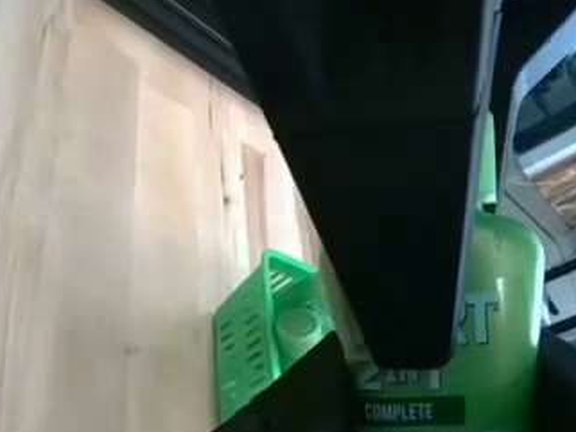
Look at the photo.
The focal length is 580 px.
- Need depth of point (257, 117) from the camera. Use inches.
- 19.7 in or so.
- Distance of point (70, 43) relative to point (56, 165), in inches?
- Just about 3.6 in.
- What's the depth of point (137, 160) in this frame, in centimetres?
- It's 37.0 cm away.
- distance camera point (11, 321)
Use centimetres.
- Depth: 26.7 cm.
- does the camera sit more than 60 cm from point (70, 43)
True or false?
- False.
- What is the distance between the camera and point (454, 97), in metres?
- 0.065 m or so.
